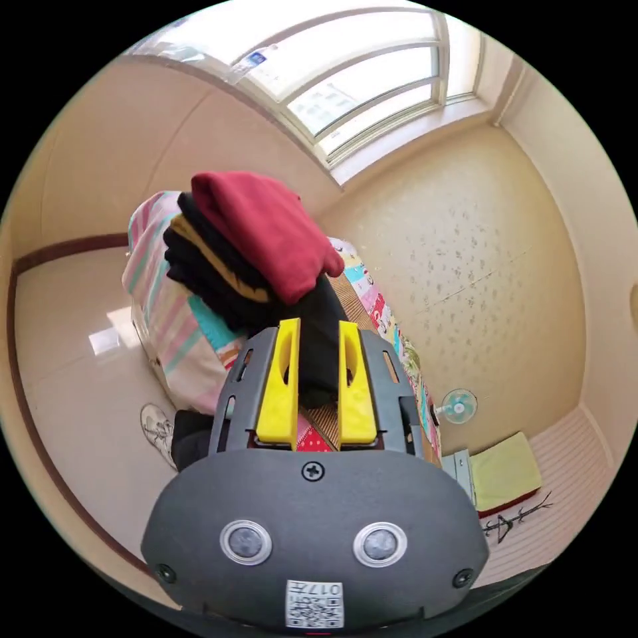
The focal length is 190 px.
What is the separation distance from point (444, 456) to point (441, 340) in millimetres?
2185

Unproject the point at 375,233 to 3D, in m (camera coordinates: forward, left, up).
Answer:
(2.151, -0.689, 1.159)

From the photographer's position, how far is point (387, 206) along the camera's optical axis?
1981 millimetres

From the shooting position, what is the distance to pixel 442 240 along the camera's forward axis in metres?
1.839

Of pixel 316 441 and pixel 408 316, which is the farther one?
pixel 408 316

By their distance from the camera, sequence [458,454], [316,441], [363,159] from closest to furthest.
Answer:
1. [316,441]
2. [363,159]
3. [458,454]

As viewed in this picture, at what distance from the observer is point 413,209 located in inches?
73.68

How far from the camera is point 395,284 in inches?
87.59

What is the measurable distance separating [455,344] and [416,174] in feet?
7.318

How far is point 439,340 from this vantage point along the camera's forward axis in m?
2.152

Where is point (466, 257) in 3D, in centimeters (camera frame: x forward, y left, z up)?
(176.5, -174.9, 81.6)

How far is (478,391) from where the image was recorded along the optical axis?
2024 mm

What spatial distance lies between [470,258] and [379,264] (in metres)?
1.169

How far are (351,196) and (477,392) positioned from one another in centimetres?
322.8

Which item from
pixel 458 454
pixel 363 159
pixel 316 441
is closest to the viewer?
pixel 316 441

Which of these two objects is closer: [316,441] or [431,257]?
[316,441]

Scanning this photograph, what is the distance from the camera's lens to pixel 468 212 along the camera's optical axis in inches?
62.46

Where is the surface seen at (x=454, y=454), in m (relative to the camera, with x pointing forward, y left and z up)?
(2.280, -2.316, -2.236)

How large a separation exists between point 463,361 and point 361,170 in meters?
2.676

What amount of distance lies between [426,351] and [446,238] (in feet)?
4.760

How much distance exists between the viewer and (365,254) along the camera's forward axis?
2280 mm

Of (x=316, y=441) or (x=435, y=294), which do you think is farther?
(x=435, y=294)

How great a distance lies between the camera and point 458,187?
60.71 inches
